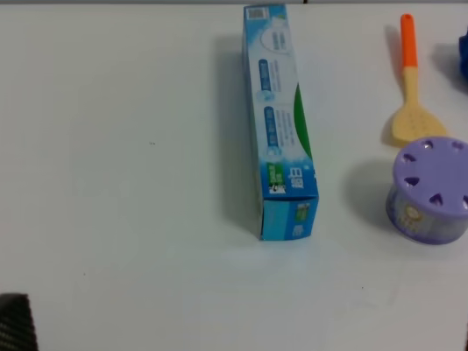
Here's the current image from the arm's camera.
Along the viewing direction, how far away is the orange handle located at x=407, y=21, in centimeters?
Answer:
59 centimeters
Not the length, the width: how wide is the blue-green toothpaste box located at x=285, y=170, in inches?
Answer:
2 inches
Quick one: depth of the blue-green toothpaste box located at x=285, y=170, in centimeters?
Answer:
41 centimeters
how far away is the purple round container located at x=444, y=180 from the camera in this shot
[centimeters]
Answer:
41 centimeters
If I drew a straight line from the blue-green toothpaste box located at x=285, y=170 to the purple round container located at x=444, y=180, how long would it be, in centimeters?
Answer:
12 centimeters
